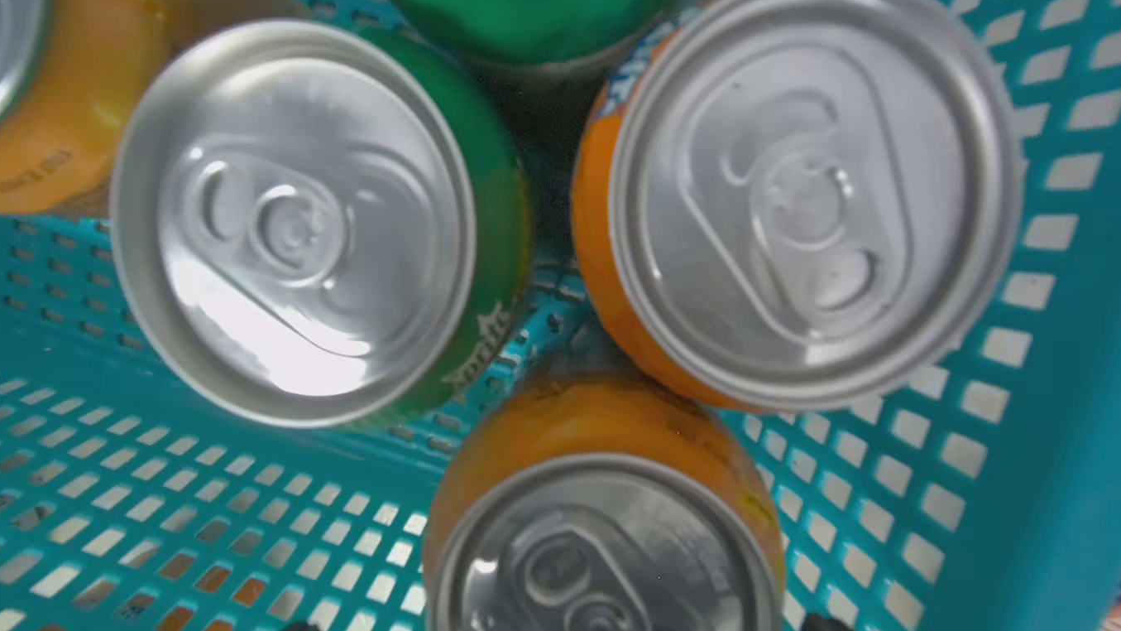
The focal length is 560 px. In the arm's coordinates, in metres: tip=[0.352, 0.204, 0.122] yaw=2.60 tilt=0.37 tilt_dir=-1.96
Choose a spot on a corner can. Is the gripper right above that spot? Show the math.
Corner can: pixel (609, 612)
Going straight down, the gripper lands at: (570, 628)
Offset right in the image ≈ 0.007 m
Offset up in the image ≈ 0.010 m
Image right, in the arm's axes = (cos(yaw), sin(yaw)) = (cos(2.60), sin(2.60)) = (-0.857, 0.516)
Image up, in the arm's axes = (-sin(yaw), cos(yaw)) = (-0.516, -0.857)
Move = offset right × image right + offset up × image up = 0.007 × (-0.857, 0.516) + 0.010 × (-0.516, -0.857) = (-0.011, -0.005) m
Target = tip + move = (0.352, 0.204) + (-0.011, -0.005) = (0.341, 0.199) m
Distance to move = √((-0.011)² + (-0.005)²) = 0.012 m
Lined up (within 0.02 m)? 0.012 < 0.02, so yes
